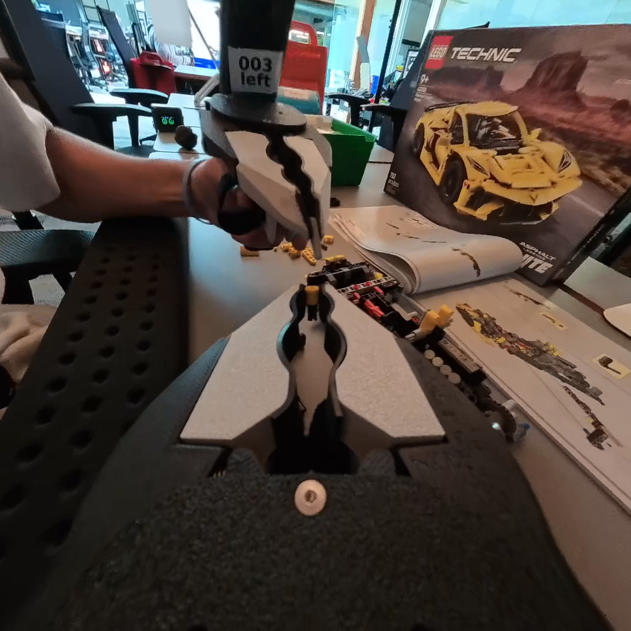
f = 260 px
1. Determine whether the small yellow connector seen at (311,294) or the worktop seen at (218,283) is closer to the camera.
the small yellow connector
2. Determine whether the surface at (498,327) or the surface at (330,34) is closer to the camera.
the surface at (498,327)
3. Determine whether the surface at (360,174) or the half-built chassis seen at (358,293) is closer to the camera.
the half-built chassis seen at (358,293)
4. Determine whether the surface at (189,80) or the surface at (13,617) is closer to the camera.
the surface at (13,617)
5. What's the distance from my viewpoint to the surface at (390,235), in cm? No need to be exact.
44 centimetres
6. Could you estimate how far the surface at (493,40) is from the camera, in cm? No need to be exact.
37 centimetres
